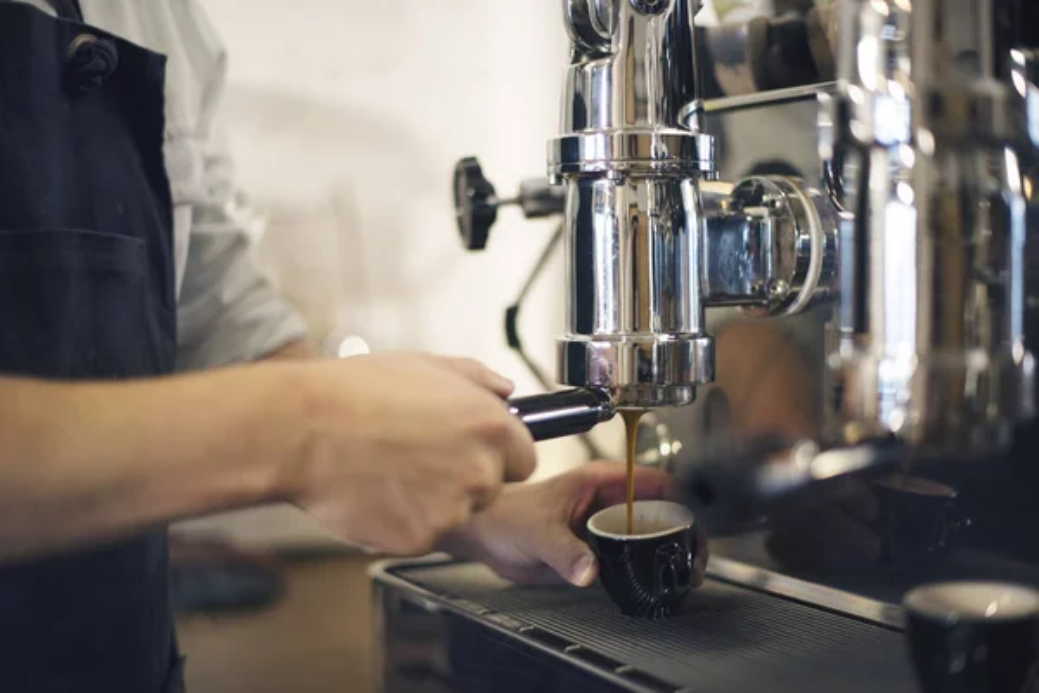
| measured distance the coffee cup on counter at (x=646, y=556) to the portafilter handle at (x=563, y=413) (cm) | 12.0 |
| the point at (x=934, y=113) z-depth (cm) | 83.5 |
| estimated 3D distance, the point at (x=993, y=141) to the point at (x=896, y=127) (cm) | 4.6 |
| real distance the point at (x=357, y=444) to the point at (x=934, y=113) (cm) | 29.8 |
| distance camera to the coffee cup on counter at (x=646, y=556) (cm) | 101.6 |
